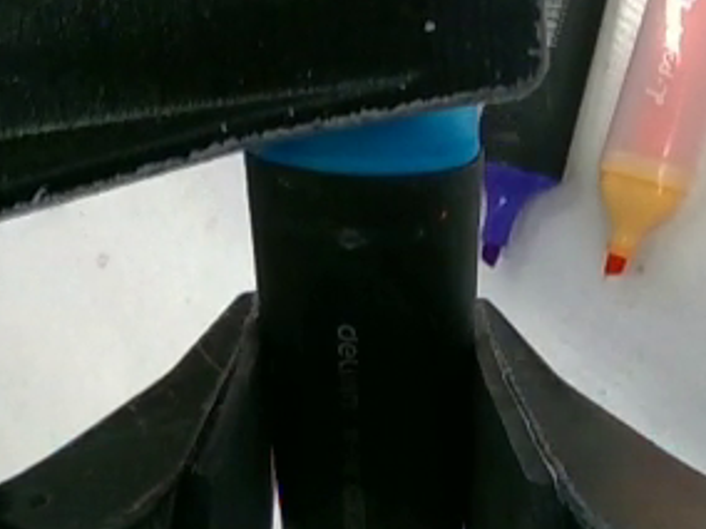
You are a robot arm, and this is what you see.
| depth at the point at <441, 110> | 10 centimetres |
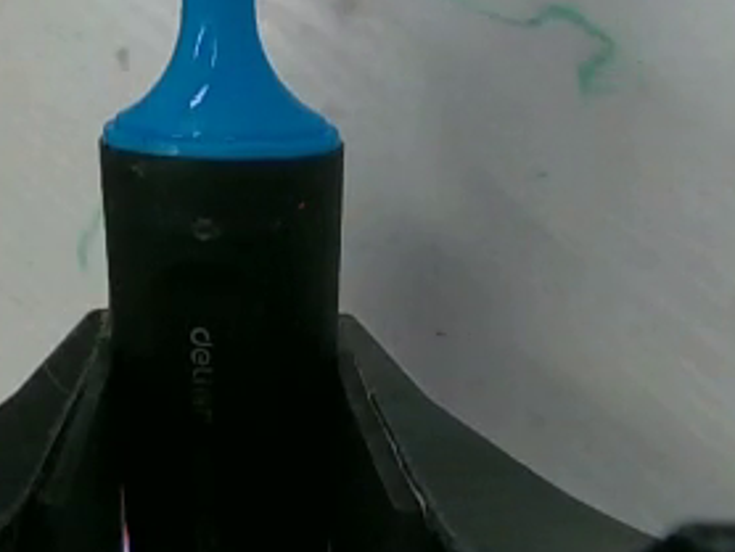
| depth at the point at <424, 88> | 17 centimetres |
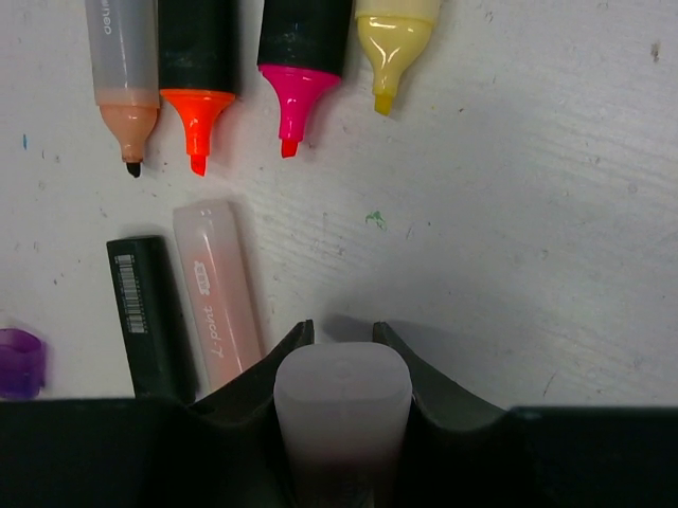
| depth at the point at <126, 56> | 14 centimetres |
